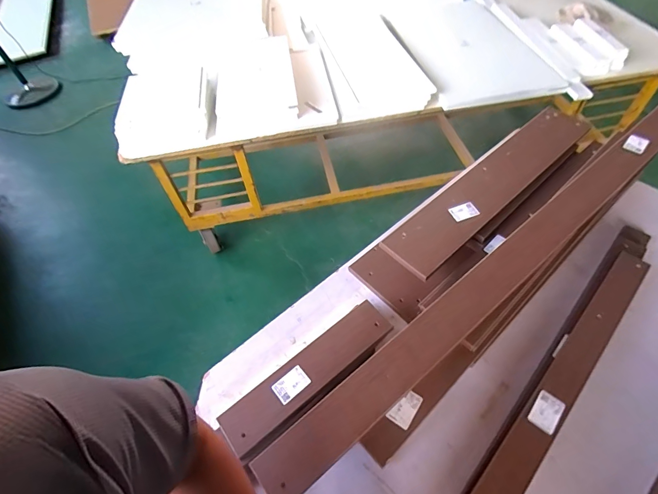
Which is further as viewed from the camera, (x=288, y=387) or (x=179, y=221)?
(x=179, y=221)

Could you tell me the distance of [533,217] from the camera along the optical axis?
31.01 inches

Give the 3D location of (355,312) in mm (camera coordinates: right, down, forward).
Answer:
(53, 132, 733)

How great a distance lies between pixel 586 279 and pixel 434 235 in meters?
0.361

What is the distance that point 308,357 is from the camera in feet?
2.236

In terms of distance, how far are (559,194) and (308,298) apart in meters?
0.618

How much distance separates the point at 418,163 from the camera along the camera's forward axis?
2.287 metres

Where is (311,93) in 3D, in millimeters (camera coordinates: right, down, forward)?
(-89, -792, 1890)

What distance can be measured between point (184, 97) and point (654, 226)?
1552 millimetres

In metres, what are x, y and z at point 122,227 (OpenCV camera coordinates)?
(-1.111, -0.105, 1.973)

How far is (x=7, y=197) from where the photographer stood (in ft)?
7.022

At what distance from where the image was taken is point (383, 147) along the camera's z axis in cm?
228.7

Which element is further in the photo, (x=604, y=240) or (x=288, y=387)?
(x=604, y=240)

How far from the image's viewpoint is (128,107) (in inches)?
51.88

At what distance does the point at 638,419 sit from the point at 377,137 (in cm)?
189.5

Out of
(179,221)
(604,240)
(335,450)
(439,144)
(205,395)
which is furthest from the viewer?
(439,144)

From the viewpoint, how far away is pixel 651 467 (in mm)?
613

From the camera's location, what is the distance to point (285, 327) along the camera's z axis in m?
0.824

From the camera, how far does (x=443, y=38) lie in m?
1.739

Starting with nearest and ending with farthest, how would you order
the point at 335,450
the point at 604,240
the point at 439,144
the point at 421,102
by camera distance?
the point at 335,450 → the point at 604,240 → the point at 421,102 → the point at 439,144

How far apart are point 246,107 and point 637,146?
1.223 meters

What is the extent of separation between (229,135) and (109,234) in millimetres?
1061

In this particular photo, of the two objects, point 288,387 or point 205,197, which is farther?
point 205,197
